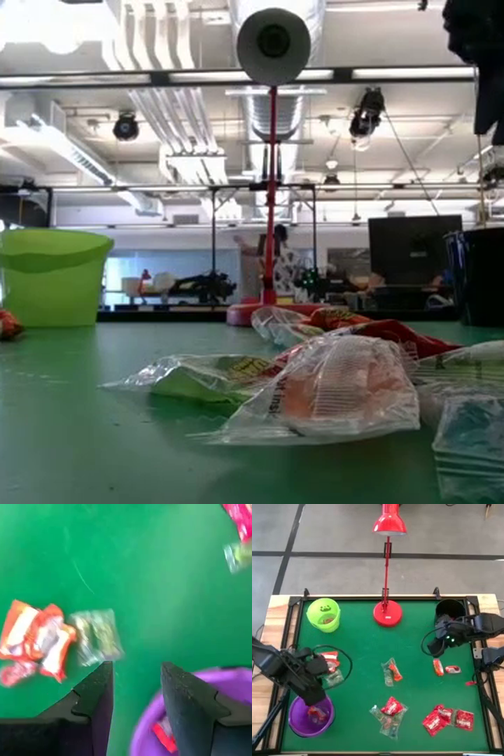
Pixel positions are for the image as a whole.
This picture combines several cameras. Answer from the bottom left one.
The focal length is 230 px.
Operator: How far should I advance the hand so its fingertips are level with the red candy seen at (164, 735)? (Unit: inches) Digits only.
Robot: 5.1
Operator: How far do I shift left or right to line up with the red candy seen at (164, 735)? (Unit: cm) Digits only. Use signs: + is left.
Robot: -5.0
